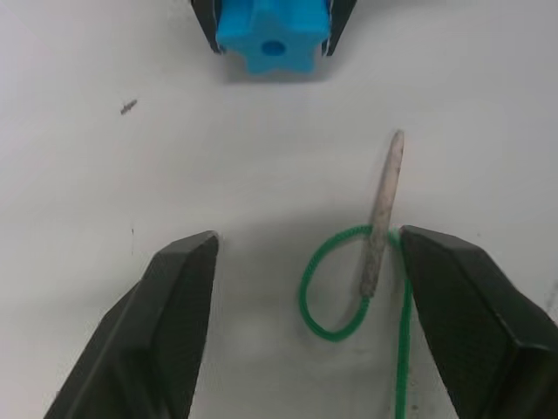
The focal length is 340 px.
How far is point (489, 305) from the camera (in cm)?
6.1
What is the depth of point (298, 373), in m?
0.099
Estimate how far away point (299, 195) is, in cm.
11.2
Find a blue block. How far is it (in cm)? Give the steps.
Location: (277, 34)
Edge pixels: (216, 36), (328, 36)
Apparent size = 328 - 216 = 112 px
Actual size ≈ 3.2 cm
Depth = focal length * actual size / apparent size = 340 * 3.2 / 112 = 9.7 cm
